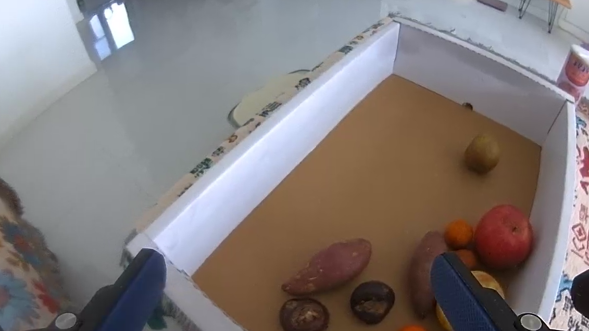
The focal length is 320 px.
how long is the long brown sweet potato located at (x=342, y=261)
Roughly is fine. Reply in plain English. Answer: 0.09 m end to end.
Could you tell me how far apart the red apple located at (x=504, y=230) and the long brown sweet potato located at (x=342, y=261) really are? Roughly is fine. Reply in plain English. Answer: 0.16 m or so.
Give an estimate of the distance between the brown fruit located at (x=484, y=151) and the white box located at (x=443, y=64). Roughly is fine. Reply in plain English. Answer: Best guess: 0.16 m.
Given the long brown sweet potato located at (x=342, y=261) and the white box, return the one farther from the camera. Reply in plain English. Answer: Looks like the white box.
